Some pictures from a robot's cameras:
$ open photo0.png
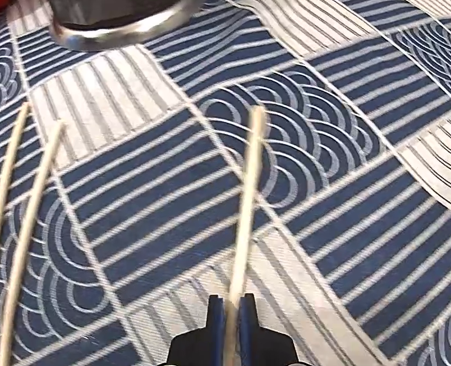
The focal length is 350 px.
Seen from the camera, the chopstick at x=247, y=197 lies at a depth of 6 inches.
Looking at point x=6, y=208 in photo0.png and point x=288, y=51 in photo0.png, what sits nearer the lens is point x=6, y=208 in photo0.png.
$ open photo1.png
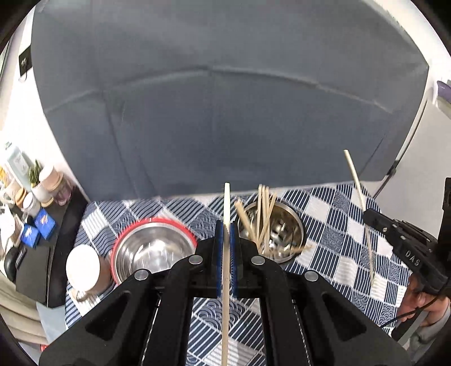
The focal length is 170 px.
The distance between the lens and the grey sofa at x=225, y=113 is 12 inches.
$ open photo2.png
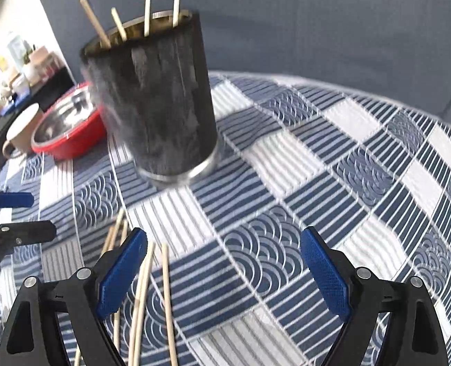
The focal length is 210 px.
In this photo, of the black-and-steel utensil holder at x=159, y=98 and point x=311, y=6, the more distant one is point x=311, y=6.
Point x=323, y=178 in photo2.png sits 9 inches from the camera.
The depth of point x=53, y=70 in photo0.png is 8 inches.
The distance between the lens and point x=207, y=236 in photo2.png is 8 inches.
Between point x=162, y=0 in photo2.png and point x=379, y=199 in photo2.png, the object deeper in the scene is point x=162, y=0 in photo2.png.
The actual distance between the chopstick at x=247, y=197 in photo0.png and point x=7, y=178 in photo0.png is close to 5 inches.
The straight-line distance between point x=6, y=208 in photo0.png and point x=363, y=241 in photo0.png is 7 inches.
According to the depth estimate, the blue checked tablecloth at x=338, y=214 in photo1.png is 17 inches from the camera.
